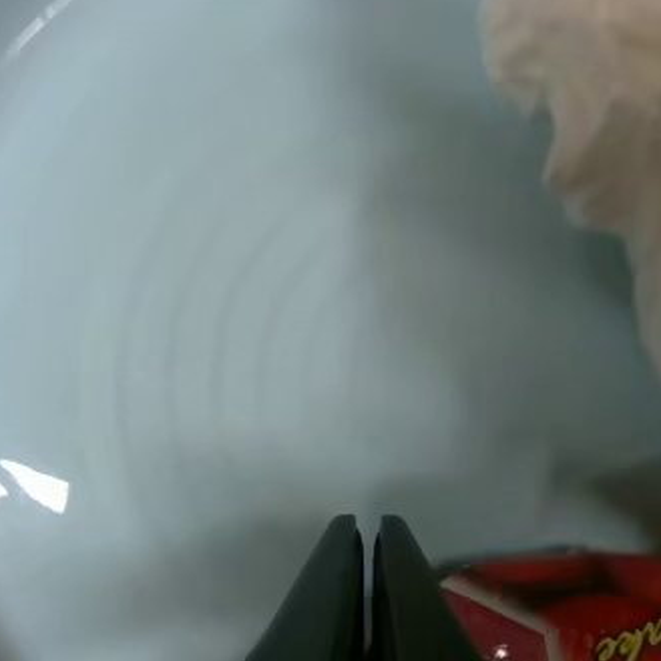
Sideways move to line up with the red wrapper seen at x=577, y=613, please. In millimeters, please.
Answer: Right by 30 millimeters
